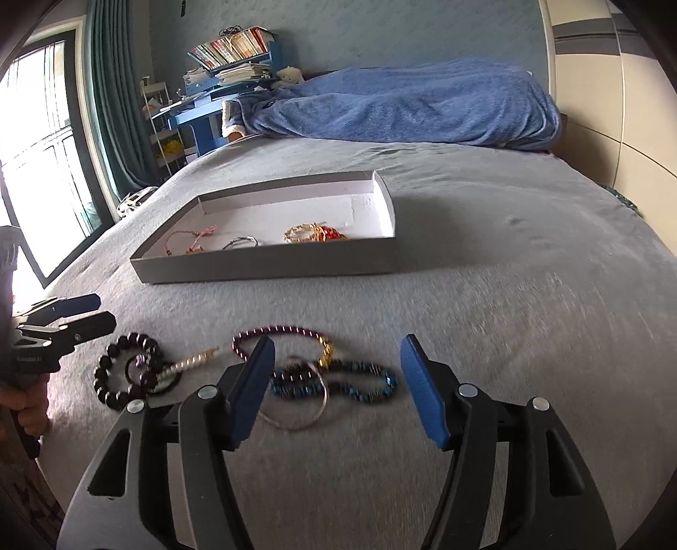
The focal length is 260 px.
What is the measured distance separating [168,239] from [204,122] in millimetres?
1886

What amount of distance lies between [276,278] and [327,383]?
0.393 feet

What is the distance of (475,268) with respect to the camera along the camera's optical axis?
21.9 centimetres

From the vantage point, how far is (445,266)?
8.88 inches

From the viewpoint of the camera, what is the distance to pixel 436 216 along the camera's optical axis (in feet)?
1.01

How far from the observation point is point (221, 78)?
987 millimetres

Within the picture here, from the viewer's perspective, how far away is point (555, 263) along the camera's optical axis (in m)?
0.21

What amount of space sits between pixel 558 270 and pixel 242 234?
1.219ft

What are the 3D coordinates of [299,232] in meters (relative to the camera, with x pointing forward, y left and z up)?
(0.289, 0.040, 0.051)

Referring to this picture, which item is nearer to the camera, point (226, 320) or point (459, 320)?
point (459, 320)

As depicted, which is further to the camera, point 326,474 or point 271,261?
point 271,261

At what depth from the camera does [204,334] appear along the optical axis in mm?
189

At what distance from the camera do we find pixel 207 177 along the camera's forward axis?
0.60m

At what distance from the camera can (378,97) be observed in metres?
0.81

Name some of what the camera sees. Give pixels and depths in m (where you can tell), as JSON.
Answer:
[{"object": "black bead bracelet", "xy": [112, 375]}, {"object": "pearl strand", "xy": [191, 364]}, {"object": "blue bead strand", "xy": [351, 383]}, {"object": "window", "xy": [38, 161]}, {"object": "grey tray", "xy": [271, 269], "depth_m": 0.228}, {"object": "silver bangle", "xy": [296, 406]}]

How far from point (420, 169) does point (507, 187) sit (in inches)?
7.12

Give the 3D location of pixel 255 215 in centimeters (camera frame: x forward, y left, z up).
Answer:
(35.4, 11.3, 8.9)
